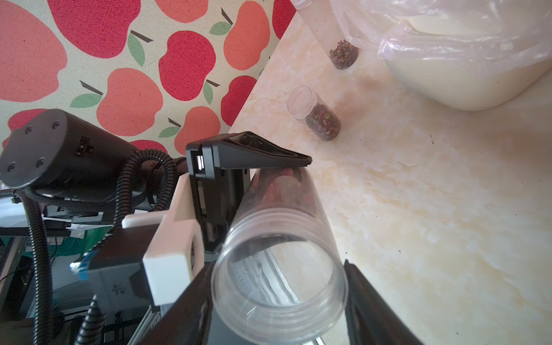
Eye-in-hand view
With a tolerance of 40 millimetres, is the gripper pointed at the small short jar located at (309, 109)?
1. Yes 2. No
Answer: 2
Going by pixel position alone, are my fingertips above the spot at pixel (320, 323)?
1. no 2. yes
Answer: 2
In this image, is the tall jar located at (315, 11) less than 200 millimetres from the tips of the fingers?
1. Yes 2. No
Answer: 2
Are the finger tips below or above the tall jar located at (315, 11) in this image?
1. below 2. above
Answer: 1
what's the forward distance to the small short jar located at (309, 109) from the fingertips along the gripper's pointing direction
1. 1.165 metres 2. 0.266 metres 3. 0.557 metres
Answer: 2
